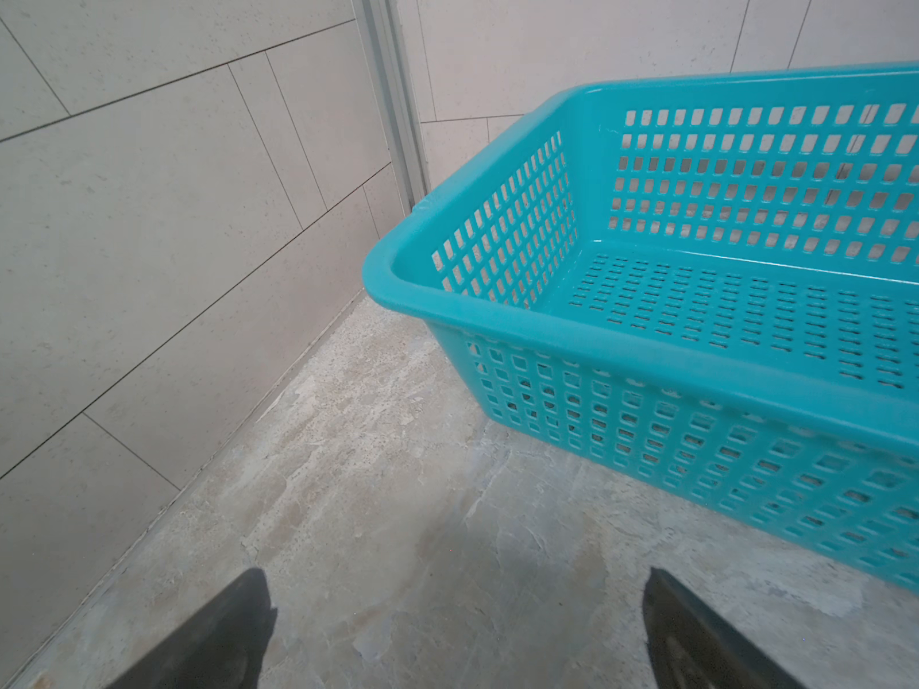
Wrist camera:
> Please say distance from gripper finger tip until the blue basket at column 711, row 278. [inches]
10.8
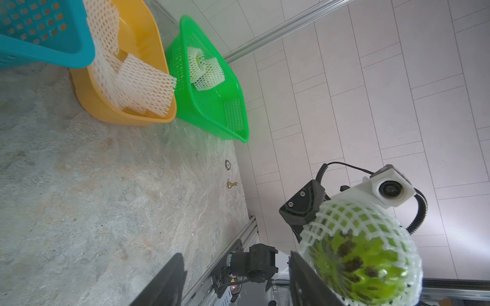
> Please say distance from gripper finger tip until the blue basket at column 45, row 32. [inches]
11.7
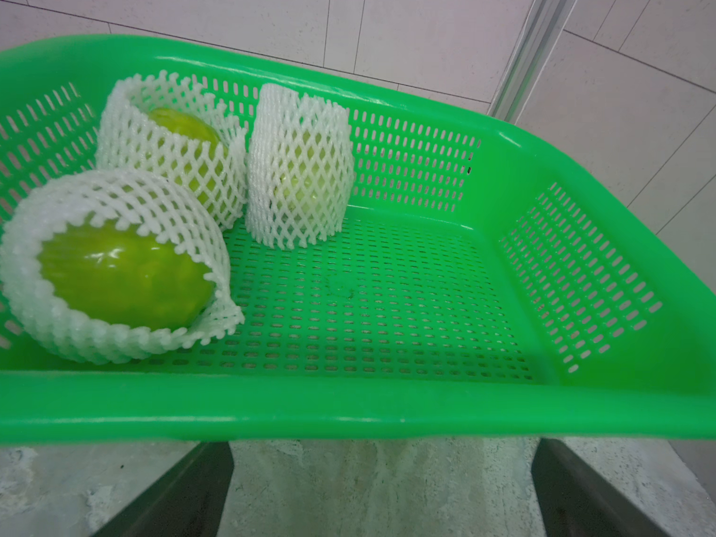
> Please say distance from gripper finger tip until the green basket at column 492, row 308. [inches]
7.2
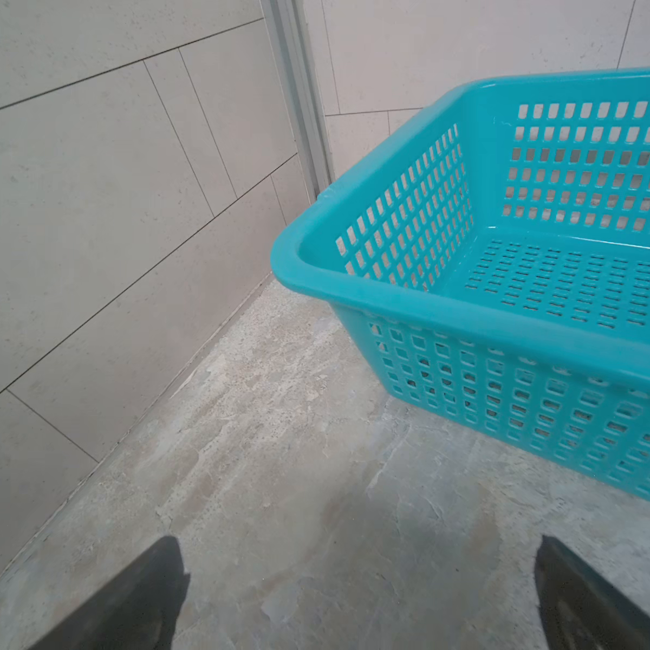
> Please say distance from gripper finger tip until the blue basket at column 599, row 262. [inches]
10.8
